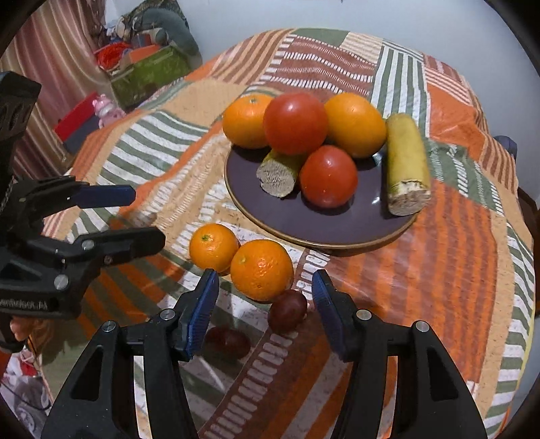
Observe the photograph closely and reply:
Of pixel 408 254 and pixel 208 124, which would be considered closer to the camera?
pixel 408 254

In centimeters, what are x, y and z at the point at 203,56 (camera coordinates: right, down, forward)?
(-43.9, -121.3, 110.1)

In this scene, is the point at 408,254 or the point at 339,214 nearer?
the point at 408,254

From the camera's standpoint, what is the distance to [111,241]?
3.41 inches

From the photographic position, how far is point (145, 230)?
105 millimetres

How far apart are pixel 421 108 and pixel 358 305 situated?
0.325 m

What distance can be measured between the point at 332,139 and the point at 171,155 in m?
0.198

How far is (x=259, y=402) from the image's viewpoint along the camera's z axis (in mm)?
90

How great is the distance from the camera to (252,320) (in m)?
0.122

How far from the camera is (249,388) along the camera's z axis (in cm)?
9.6

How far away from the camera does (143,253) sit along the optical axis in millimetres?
107

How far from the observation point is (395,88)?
24.4 cm

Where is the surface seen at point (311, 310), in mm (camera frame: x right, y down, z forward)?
(30, 54, 119)

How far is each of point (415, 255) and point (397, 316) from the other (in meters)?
0.051

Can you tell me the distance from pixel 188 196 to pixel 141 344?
0.514 ft

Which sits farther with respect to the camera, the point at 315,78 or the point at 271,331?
the point at 315,78

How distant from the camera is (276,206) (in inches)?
6.61

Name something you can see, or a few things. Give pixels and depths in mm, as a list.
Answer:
- dark purple plate (297,222): 153 mm
